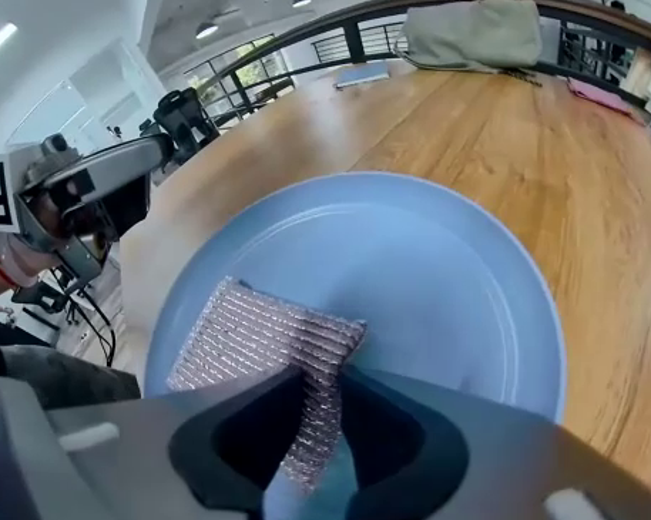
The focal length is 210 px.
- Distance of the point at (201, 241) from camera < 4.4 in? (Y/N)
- N
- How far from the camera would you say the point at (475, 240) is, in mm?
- 111 mm
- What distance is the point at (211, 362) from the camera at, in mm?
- 127 mm
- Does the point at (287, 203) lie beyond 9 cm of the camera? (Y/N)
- Y
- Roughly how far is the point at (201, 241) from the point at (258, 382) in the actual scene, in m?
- 0.212 m
